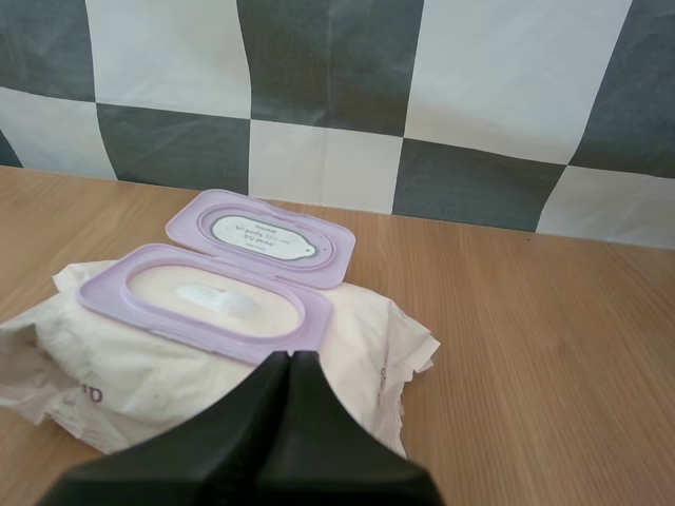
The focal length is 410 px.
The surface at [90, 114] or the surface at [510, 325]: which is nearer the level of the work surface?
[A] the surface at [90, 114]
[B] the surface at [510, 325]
B
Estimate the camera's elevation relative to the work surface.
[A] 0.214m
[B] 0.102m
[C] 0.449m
A
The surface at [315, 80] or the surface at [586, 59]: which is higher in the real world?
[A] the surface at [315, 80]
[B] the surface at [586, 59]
B
